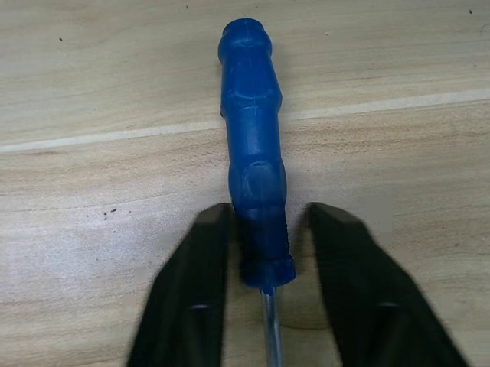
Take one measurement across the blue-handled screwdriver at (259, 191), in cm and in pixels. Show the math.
Actual size ≈ 1.9 cm
Edge pixels: (230, 194), (285, 190)
Size in the image = sqrt((285 - 230)^2 + (194 - 190)^2) = 55 px
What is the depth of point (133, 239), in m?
0.11
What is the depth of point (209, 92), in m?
0.12
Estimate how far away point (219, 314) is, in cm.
7.5
